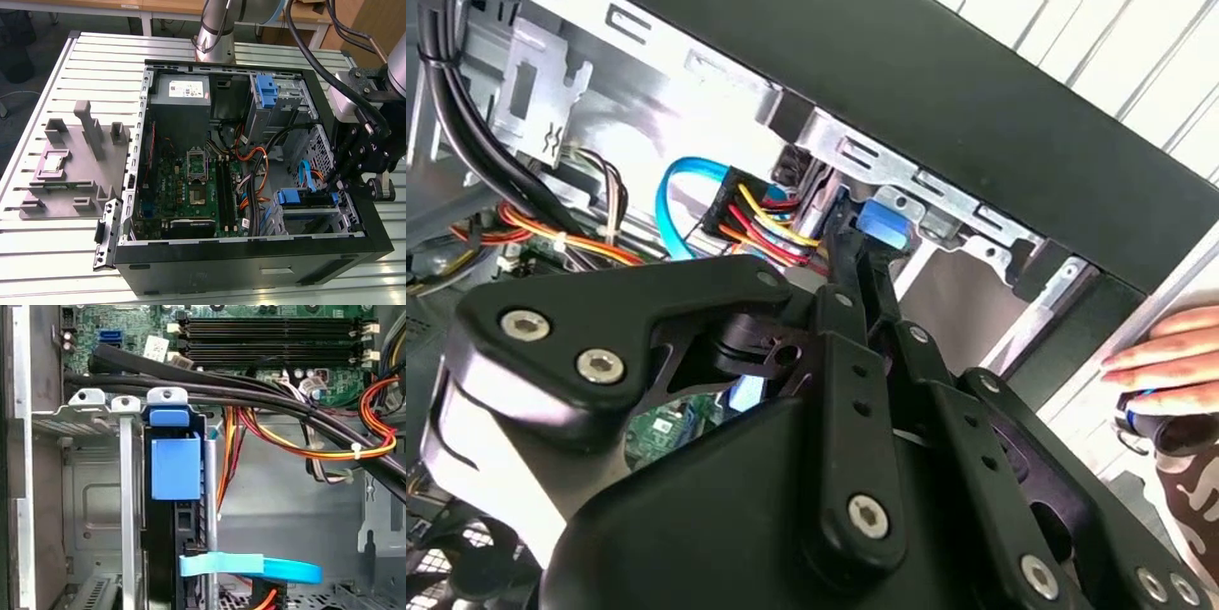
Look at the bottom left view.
Q1. Who is nearer to the camera, the spot at pixel (82, 362) or the disk at pixel (163, 577)?
A1. the disk at pixel (163, 577)

Q2. Give me the range from the camera to the spot at pixel (93, 332).
A2. about 30.8cm

Q3. Estimate the depth separation of the spot at pixel (228, 365) relative to the spot at pixel (300, 415).
A3. about 5.2cm

Q4. Tell me the distance from the viewpoint to the spot at pixel (320, 555).
A4. about 34.4cm

Q5. What's the distance to the spot at pixel (229, 397) from the camera position?
A5. about 25.3cm

Q6. So how far away from us is the spot at pixel (365, 333) in this picture?
A6. about 31.8cm

Q7. How far off is the spot at pixel (229, 397) from the disk at pixel (163, 577)?
A7. about 12.3cm

